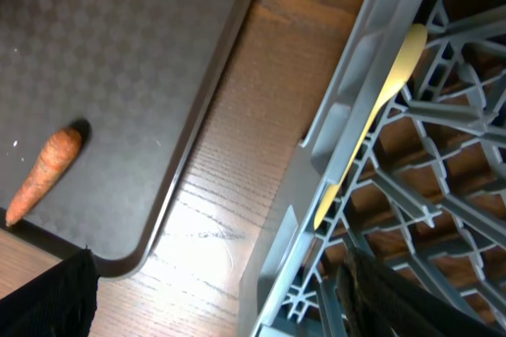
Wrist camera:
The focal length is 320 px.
Would the orange carrot at pixel (60,150) have to shift to the right or to the left to be centred horizontally in the shot?
A) left
B) right
=> B
Lateral avoidance of the grey rack at pixel (287,289): which direction should the gripper move?
A) right
B) left
=> B
Which way does the grey rack at pixel (287,289) need to move relative to the camera to reach the orange carrot at pixel (60,150), farther or closer?
A) closer
B) farther
=> B
